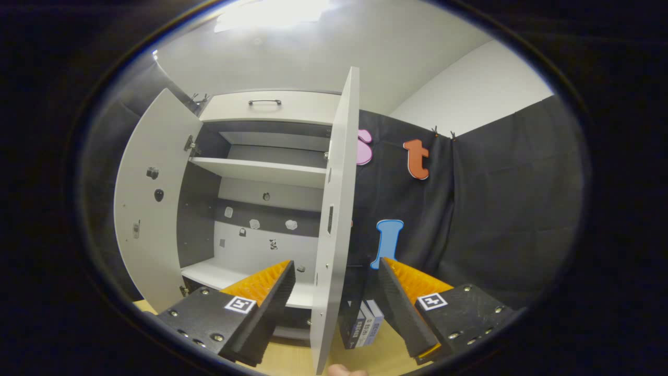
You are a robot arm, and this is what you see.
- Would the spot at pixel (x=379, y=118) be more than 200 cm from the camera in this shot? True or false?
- False.
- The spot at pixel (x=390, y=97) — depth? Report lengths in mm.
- 1675 mm.
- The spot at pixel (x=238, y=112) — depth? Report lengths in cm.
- 42.8 cm.
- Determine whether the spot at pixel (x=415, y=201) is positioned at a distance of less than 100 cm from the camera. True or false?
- True.
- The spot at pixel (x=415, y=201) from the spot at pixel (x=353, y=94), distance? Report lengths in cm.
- 77.8 cm.
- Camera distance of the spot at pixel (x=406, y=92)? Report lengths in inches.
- 59.8 in.
